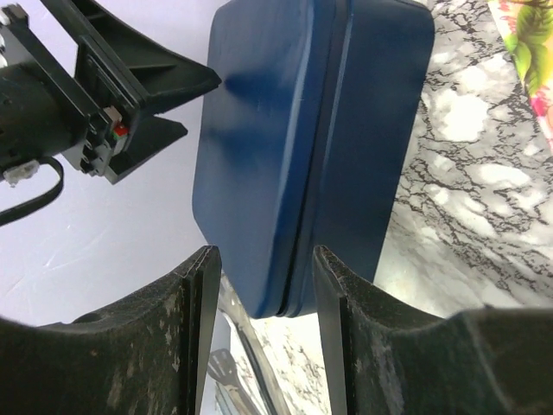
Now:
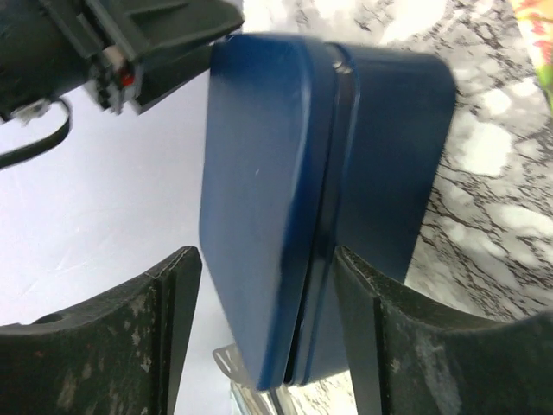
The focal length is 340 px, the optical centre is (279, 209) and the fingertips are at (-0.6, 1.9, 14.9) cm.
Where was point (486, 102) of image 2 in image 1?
[464, 78]
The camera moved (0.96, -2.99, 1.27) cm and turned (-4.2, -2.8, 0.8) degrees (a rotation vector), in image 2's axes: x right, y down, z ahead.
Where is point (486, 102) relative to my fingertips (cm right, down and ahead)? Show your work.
Match in image 1: (464, 78)
Lens distortion: small
With the camera's turn undone = (464, 78) rotated by (4.2, 2.8, -0.8) degrees = (491, 41)
Disparity in y = 41 - 102 = -61 px
Pixels from centre = 41 - 209 = -168 px
Depth = (focal length * move down - pixels from centre * move ahead) / disparity = (340 * (-2.99) - (-168) * 1.27) / (-61) = (-1016.6 - (-213.36)) / (-61) = -803.24 / (-61) = 13.2 cm
Right of the camera: about 8.2 cm
Down from the camera: about -4.2 cm
Offset = (right, down, depth) - fingertips = (8.2, -4.2, 13.2) - (-0.6, 1.9, 14.9) = (8.8, -6.1, -1.7) cm
Is that point where the fingertips would close? no
